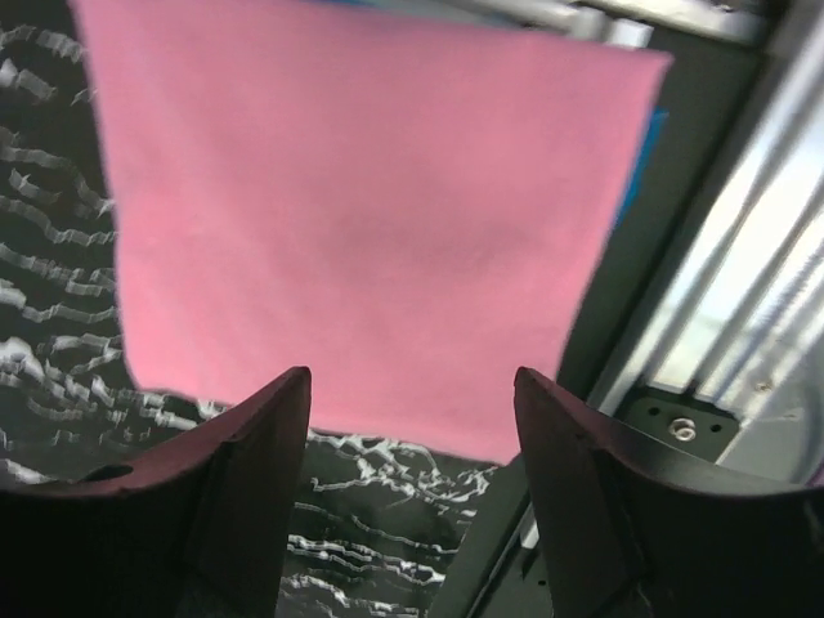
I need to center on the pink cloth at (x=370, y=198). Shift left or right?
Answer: Left
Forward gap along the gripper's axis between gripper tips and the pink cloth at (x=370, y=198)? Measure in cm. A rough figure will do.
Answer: 12 centimeters
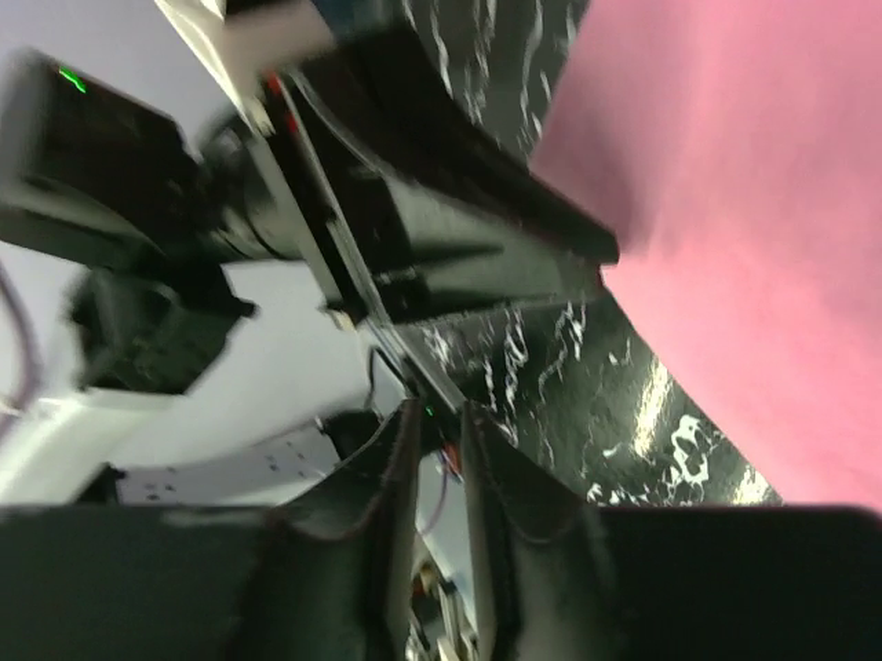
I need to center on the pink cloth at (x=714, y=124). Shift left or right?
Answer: Right
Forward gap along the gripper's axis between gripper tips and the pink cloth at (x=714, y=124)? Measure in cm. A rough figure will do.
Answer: 8 centimeters
